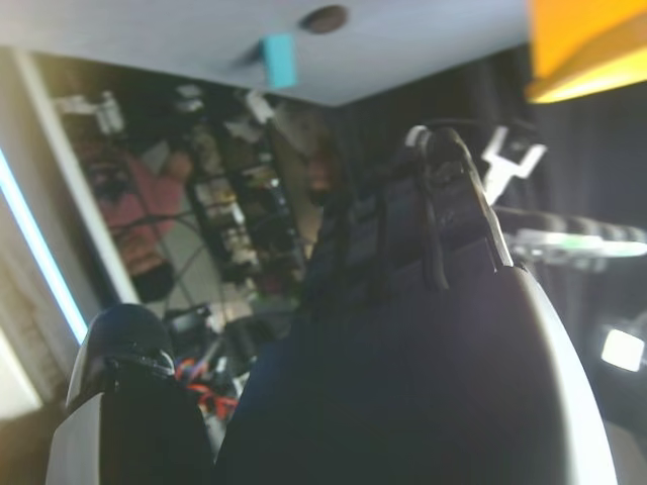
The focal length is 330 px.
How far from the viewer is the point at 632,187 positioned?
0.668m

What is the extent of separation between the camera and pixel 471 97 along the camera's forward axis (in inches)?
29.59

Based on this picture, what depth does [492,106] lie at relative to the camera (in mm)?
745

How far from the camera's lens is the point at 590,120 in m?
0.686

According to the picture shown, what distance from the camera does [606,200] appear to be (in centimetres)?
70.3

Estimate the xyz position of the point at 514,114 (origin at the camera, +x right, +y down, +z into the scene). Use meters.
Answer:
(0.372, -0.317, 0.735)

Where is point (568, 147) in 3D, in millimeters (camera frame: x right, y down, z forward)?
(482, -240, 717)

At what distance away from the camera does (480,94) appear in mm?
745

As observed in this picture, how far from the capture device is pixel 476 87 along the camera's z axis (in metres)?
0.743

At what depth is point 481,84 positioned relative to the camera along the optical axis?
738 millimetres

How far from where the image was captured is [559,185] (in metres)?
0.742

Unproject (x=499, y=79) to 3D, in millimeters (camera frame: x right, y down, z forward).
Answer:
(336, -391, 725)

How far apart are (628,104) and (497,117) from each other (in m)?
0.240
